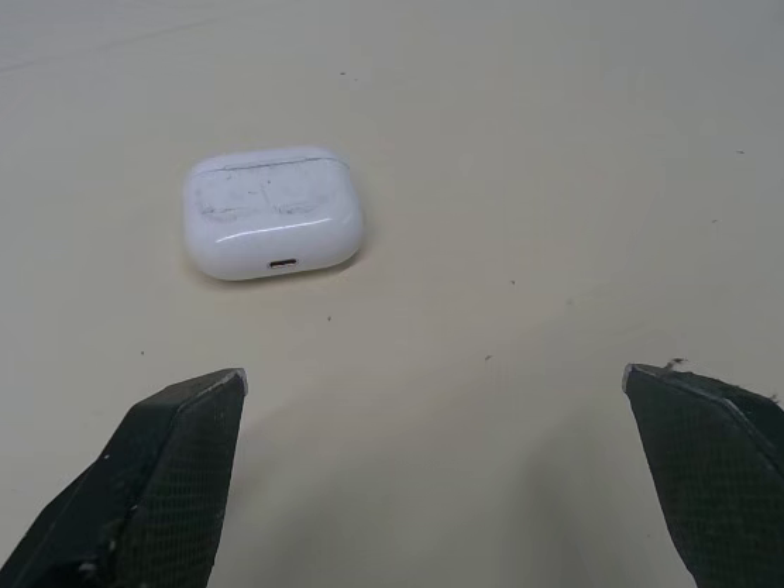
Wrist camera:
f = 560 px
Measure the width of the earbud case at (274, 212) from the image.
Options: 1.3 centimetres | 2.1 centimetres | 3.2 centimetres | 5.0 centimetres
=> 5.0 centimetres
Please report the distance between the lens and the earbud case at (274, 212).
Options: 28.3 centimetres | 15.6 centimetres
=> 15.6 centimetres
